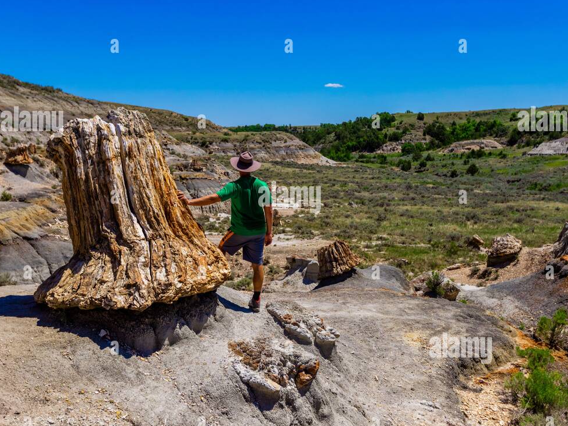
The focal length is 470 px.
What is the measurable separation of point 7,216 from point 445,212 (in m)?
28.9

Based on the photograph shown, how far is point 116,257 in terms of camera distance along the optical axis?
656cm

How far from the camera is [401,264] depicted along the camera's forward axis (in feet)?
68.9

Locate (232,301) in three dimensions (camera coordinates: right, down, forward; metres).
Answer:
(-0.91, 1.57, 8.21)

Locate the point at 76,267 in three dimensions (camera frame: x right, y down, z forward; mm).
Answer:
(-2953, 774, 6640)

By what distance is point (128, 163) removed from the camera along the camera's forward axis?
22.6 feet

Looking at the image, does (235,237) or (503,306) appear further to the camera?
(503,306)

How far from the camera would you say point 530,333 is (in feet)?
36.8

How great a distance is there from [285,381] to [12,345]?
11.5 feet

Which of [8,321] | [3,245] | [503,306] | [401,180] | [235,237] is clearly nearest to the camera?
[8,321]

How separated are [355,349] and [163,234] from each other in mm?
4448

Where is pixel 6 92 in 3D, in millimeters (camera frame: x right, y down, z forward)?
(-28343, -12287, 48267)

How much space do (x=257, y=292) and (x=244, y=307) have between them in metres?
0.43

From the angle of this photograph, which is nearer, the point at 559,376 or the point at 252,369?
the point at 252,369

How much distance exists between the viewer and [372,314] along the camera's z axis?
35.6ft

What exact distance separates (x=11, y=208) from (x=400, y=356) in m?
17.1

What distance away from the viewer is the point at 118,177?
22.2 ft

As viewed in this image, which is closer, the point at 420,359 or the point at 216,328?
the point at 216,328

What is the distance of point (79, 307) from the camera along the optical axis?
6238 mm

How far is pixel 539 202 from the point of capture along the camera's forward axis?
126 feet

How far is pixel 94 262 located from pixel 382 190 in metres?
45.6

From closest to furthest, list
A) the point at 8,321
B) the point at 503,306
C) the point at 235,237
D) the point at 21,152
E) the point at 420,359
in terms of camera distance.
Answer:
the point at 8,321, the point at 235,237, the point at 420,359, the point at 503,306, the point at 21,152

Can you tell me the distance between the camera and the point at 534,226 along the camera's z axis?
28.4 metres
